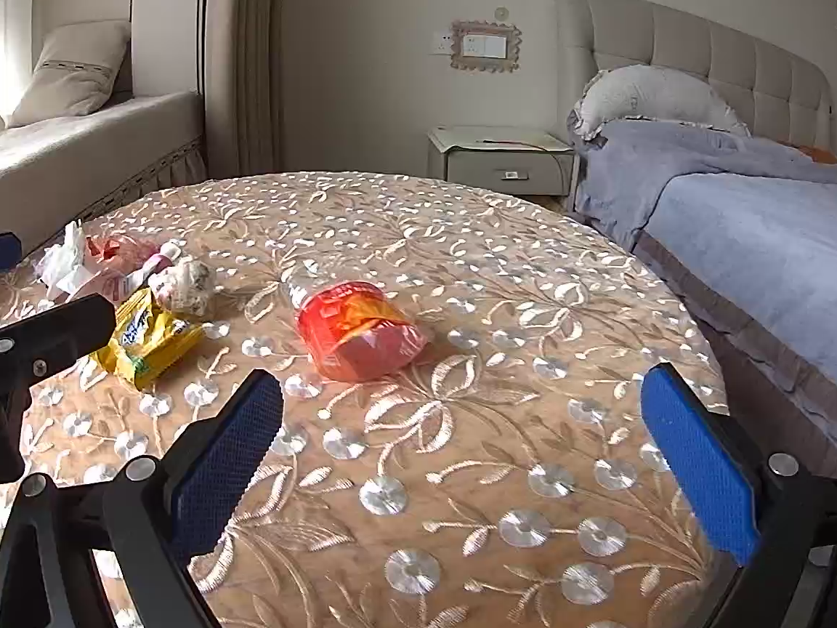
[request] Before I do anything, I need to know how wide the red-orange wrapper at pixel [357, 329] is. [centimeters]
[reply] 6.6 cm.
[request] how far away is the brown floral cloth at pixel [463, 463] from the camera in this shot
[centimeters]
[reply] 22.5 cm.
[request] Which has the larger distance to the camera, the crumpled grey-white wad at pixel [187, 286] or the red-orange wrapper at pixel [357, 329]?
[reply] The crumpled grey-white wad.
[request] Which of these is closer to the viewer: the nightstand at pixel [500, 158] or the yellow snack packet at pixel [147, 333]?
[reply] The yellow snack packet.
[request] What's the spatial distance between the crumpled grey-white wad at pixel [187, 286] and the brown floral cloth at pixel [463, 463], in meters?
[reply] 0.249 m.
